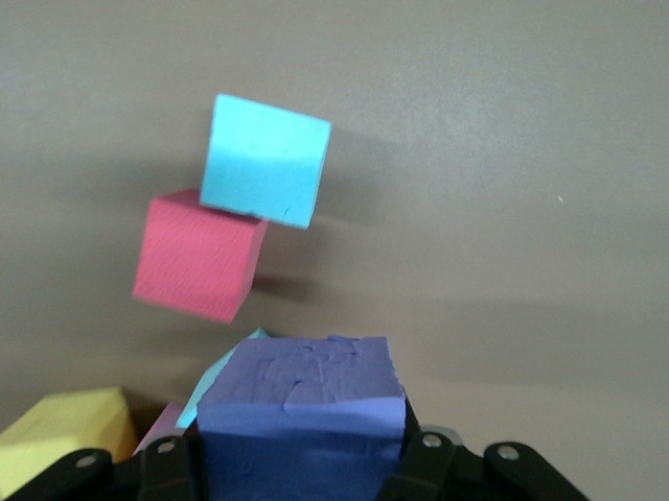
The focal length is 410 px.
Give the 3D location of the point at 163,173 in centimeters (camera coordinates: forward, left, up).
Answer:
(27.3, 11.8, 5.3)

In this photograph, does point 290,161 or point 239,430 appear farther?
point 290,161

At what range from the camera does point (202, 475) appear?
0.118 meters

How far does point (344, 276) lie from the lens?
0.945ft

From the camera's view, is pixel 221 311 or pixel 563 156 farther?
pixel 563 156

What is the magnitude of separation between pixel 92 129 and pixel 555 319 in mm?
349

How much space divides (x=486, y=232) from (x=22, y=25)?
328 mm

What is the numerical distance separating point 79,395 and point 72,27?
26.2 cm

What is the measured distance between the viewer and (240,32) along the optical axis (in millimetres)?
252

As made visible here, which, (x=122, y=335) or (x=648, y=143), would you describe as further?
(x=122, y=335)

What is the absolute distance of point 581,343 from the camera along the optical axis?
298 millimetres

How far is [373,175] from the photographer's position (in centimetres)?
27.1

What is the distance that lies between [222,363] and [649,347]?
0.317 m

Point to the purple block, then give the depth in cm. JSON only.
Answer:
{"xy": [302, 402], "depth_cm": 11.7}

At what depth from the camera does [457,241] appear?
0.281 meters

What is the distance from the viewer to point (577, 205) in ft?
0.897

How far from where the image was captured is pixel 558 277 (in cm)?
28.6

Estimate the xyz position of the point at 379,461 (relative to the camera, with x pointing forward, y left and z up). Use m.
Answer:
(0.119, -0.013, -0.062)
